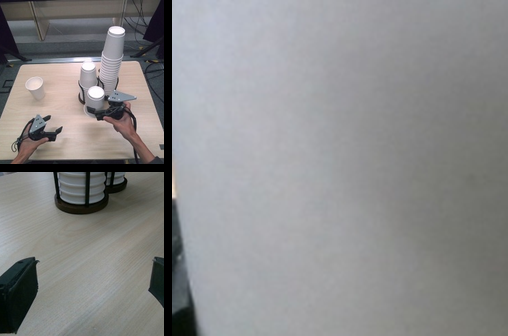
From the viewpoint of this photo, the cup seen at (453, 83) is 41 mm away.
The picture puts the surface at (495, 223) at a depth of 46 mm.
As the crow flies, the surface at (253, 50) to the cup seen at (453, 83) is 19 mm.
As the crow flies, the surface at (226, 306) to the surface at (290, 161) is 24 mm.
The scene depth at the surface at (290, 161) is 48 mm.
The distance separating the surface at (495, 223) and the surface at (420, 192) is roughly 8 mm.
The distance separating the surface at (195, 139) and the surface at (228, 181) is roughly 7 mm.
